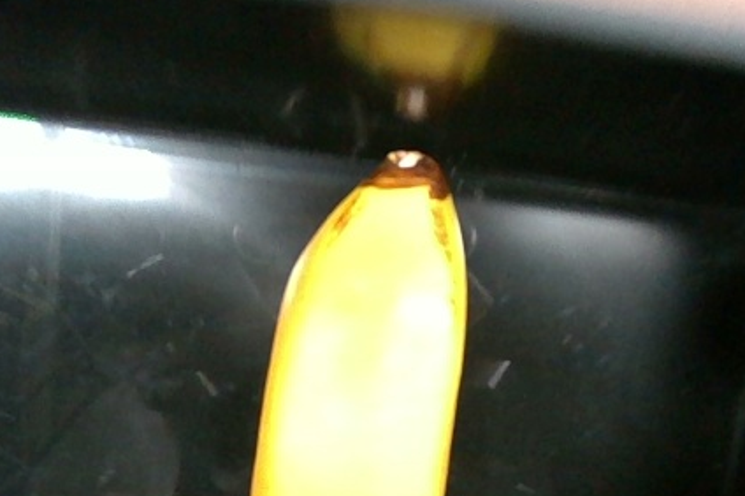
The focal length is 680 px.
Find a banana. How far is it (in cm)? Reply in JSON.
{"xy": [369, 340], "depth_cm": 12.4}
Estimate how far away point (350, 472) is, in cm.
12.6
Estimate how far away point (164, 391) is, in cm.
17.3
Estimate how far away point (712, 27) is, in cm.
16.2
